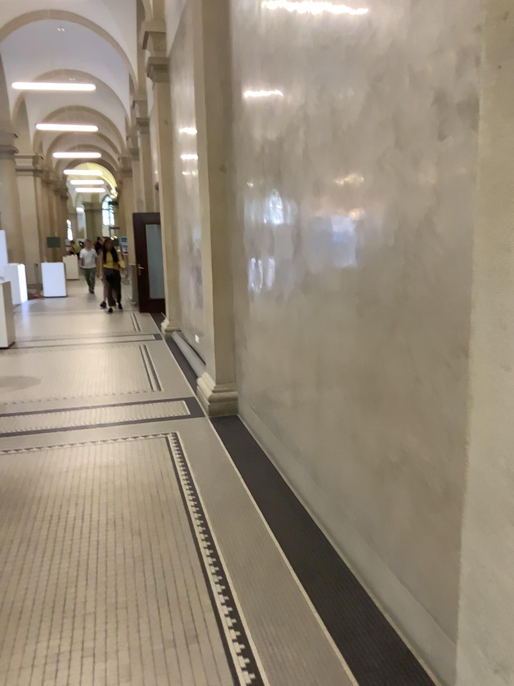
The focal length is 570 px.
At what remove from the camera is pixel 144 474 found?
3.84 meters

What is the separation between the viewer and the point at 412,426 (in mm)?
2078

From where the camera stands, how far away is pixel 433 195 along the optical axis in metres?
1.84

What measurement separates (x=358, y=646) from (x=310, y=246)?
6.10 feet

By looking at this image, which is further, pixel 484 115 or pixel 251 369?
pixel 251 369

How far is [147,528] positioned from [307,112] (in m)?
2.36

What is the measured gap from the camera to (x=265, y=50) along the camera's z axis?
355 cm

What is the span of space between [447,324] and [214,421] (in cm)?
336

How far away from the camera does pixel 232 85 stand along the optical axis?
4.54 m

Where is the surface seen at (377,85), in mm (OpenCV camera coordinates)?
(451, -963, 2148)

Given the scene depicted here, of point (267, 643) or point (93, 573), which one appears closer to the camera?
point (267, 643)

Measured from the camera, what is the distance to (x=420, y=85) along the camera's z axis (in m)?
1.87

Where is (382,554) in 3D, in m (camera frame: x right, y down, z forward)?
(0.52, 0.89, 2.38)

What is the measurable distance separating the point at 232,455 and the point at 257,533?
1.13 metres

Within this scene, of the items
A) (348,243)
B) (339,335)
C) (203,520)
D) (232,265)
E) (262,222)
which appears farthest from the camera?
(232,265)

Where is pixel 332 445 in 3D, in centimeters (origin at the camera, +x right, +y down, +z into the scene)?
(37, 53, 288)

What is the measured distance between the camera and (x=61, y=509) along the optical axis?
3357 mm

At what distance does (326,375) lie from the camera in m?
2.89

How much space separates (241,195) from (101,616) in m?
3.18

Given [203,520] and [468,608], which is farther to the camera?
[203,520]

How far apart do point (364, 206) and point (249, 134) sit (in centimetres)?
203

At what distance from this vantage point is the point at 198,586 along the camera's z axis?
2.58m

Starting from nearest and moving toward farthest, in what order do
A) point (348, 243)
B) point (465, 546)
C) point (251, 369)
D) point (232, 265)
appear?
1. point (465, 546)
2. point (348, 243)
3. point (251, 369)
4. point (232, 265)
